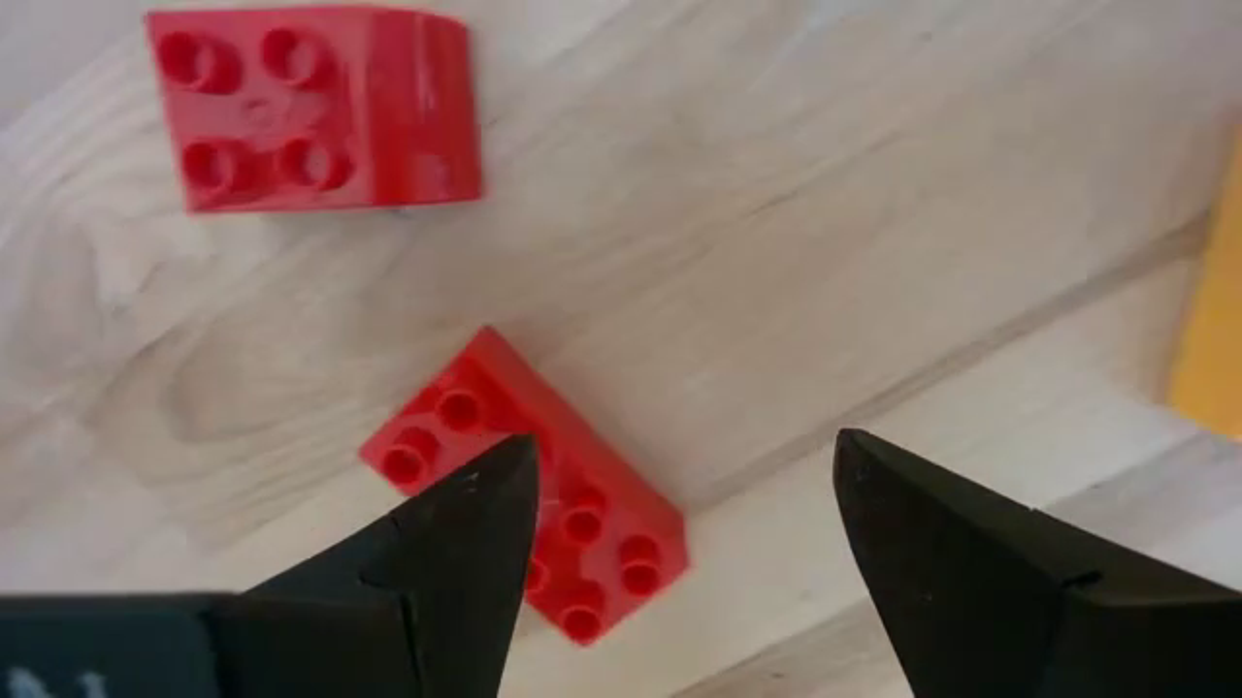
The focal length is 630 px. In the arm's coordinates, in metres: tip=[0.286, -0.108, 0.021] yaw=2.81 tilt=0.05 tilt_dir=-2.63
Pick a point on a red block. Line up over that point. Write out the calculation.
Red block: at (563, 462)
Spot straight below the gripper: (667, 397)
Gap right in the image ≈ -0.022 m
Gap up in the image ≈ -0.007 m
Image right, in the arm's axes = (cos(yaw), sin(yaw)) = (cos(2.81), sin(2.81)) = (-0.946, 0.326)
Image up, in the arm's axes = (-sin(yaw), cos(yaw)) = (-0.326, -0.946)
Move = gap right · image right + gap up · image up = -0.022 · (-0.946, 0.326) + (-0.007) · (-0.326, -0.946) = (0.023, -0.001) m
New position = tip + move = (0.286, -0.108) + (0.023, -0.001) = (0.309, -0.109) m
Length of the move = √(0.023² + (-0.001)²) = 0.023 m
Already lined up (within 0.02 m)? 0.023 ≥ 0.02, so no
